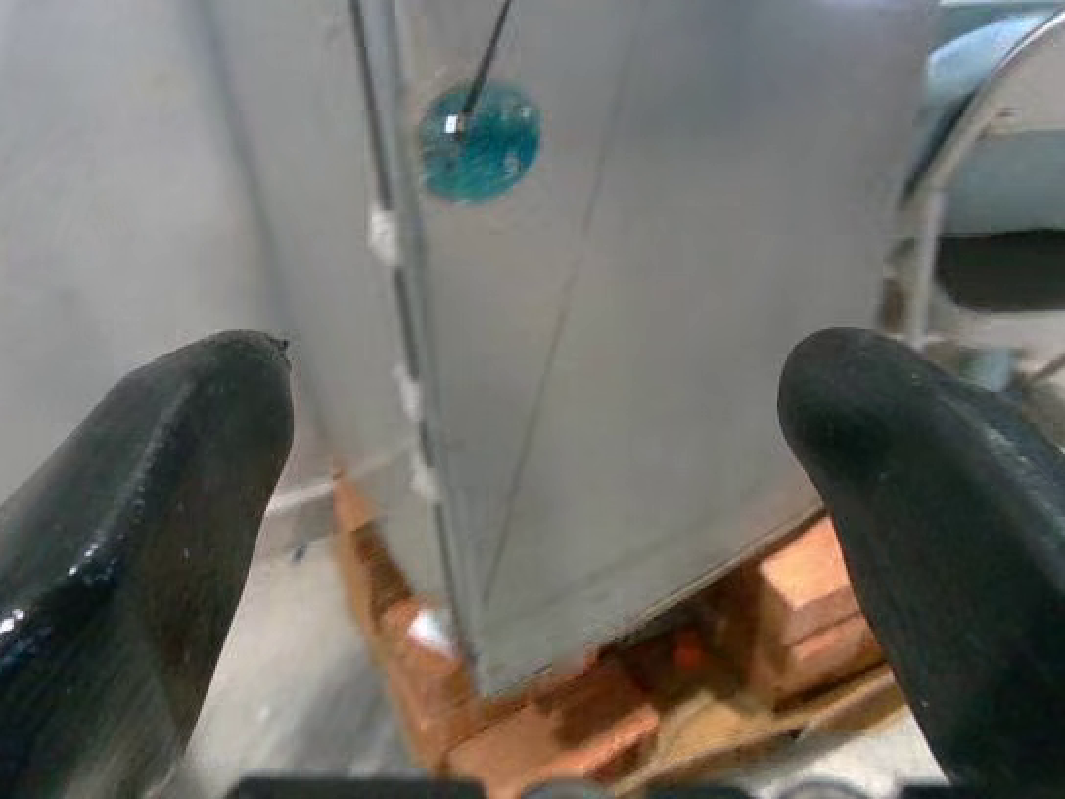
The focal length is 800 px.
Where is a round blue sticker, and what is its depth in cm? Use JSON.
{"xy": [480, 141], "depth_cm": 43.1}
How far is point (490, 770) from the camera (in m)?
0.779
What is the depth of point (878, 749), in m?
0.842
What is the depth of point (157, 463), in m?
0.067
